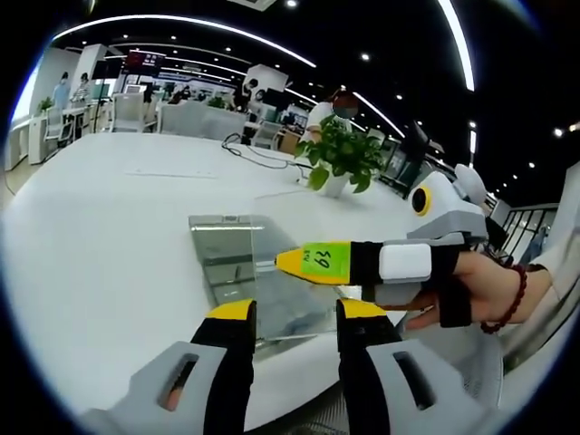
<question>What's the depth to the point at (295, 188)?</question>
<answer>707 mm</answer>
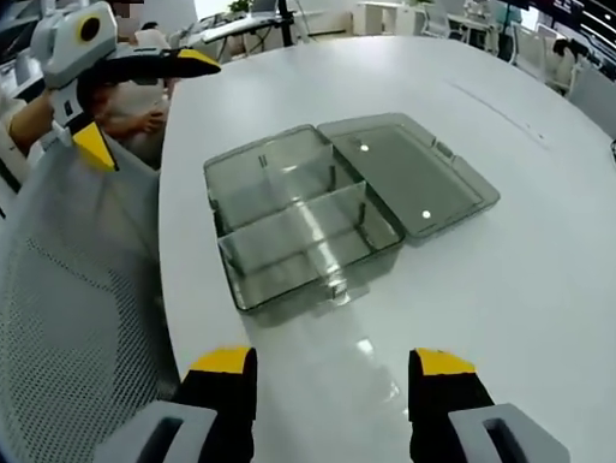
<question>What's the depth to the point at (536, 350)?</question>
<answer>125 mm</answer>
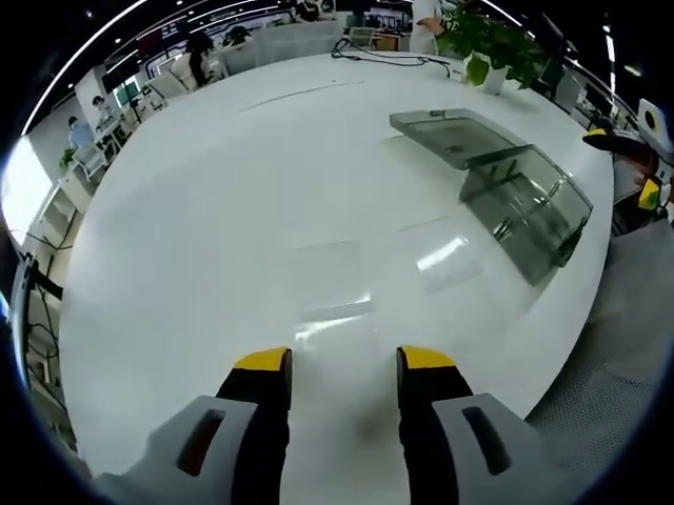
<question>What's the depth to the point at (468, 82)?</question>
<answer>437 mm</answer>
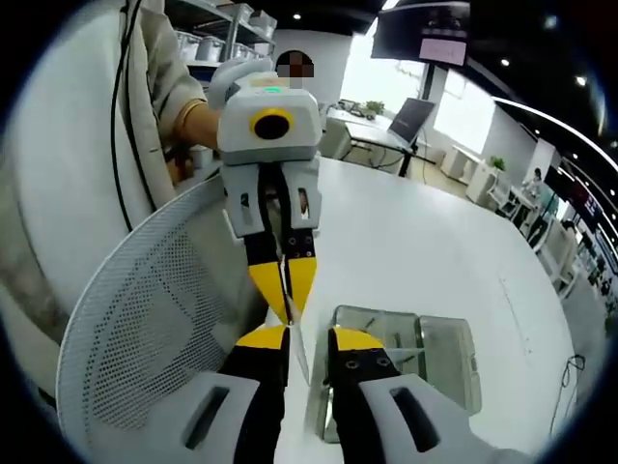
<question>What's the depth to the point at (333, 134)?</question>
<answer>2403 mm</answer>
